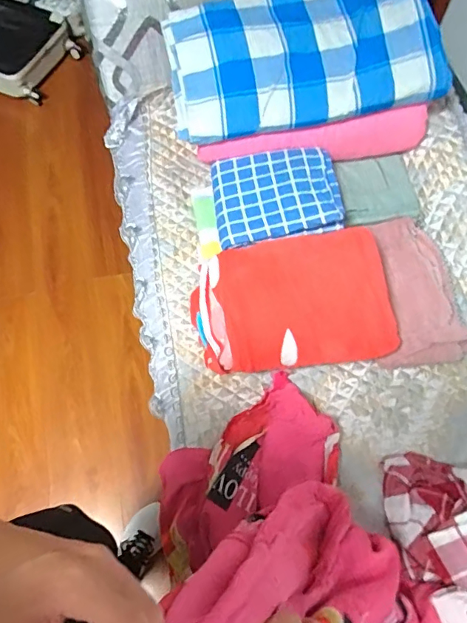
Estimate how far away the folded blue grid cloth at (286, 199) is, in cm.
106.2
